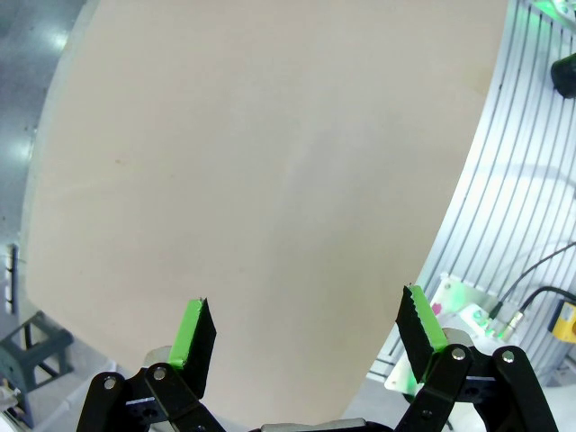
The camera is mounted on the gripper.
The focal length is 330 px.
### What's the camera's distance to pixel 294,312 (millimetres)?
413 mm

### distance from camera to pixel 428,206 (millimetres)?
376 mm

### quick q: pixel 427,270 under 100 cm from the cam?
yes

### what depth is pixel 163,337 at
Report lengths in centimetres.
44.4 cm

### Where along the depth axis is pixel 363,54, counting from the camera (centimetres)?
36.2 cm

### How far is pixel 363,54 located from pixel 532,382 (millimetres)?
388 mm

